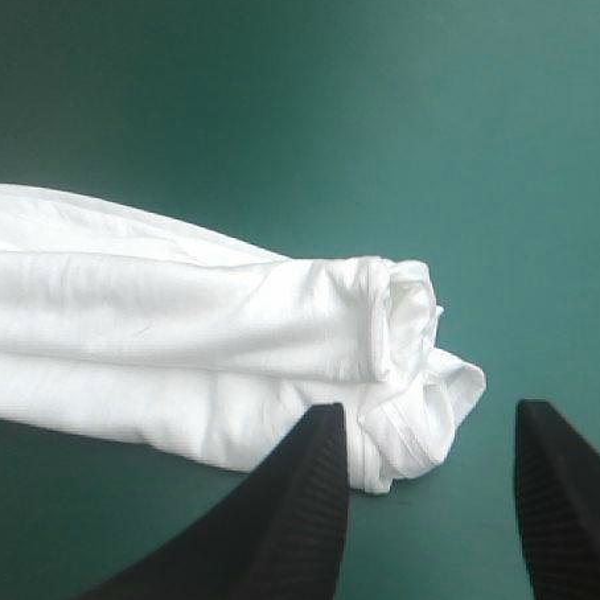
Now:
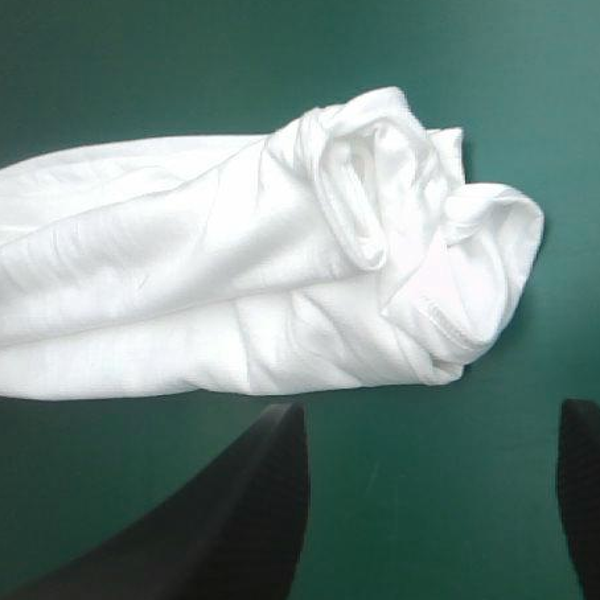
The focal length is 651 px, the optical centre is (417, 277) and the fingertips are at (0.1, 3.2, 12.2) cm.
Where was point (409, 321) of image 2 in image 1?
[380, 431]
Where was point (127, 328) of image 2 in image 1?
[88, 366]
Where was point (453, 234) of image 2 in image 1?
[425, 378]
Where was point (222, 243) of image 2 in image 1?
[254, 324]
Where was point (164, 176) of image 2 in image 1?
[182, 252]
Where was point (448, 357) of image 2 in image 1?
[401, 468]
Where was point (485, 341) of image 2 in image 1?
[439, 462]
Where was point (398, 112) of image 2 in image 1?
[428, 281]
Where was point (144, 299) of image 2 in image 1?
[137, 346]
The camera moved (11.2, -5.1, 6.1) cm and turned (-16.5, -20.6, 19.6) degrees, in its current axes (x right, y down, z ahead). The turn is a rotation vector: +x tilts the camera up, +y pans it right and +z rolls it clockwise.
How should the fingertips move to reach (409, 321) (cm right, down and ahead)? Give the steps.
In image 1: (380, 431)
Lens distortion: small
Corrected for the turn = (380, 431) rotated by (16.5, 20.6, -19.6) degrees = (639, 208)
Parallax in x = 639 − 409 = 230 px
Pixels from centre = 639 − 417 = 222 px
Depth = (focal length × move right − pixels from centre × move ahead) ÷ parallax = (651 × 11.2 − 222 × 6.1) ÷ 230 = (7291.2 − 1354.2) ÷ 230 = 5937 ÷ 230 = 25.8 cm
Right of the camera = (x − centre x) × depth ÷ focal length = (409 − 417) × 25.8 ÷ 651 = -0.3 cm
Down from the camera = (y − centre y) × depth ÷ focal length = (321 − 277) × 25.8 ÷ 651 = 1.7 cm
Offset = (right, down, depth) − fingertips = (-0.3, 1.7, 25.8) − (0.1, 3.2, 12.2) = (-0.4, -1.5, 13.6) cm
Would the fingertips close on that exact spot? no
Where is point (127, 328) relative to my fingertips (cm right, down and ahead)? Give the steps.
In image 1: (88, 366)
Lens distortion: small
Corrected for the turn = (88, 366) rotated by (16.5, 20.6, -19.6) degrees = (358, 236)
Parallax in x = 358 − 127 = 231 px
Pixels from centre = 358 − 417 = -59 px
Depth = (focal length × move right − pixels from centre × move ahead) ÷ parallax = (651 × 11.2 − (-59) × 6.1) ÷ 231 = (7291.2 − (-359.9)) ÷ 231 = 7651.1 ÷ 231 = 33.1 cm
Right of the camera = (x − centre x) × depth ÷ focal length = (127 − 417) × 33.1 ÷ 651 = -14.7 cm
Down from the camera = (y − centre y) × depth ÷ focal length = (328 − 277) × 33.1 ÷ 651 = 2.6 cm
Offset = (right, down, depth) − fingertips = (-14.7, 2.6, 33.1) − (0.1, 3.2, 12.2) = (-14.8, -0.6, 20.9) cm
Would the fingertips close on that exact spot? no
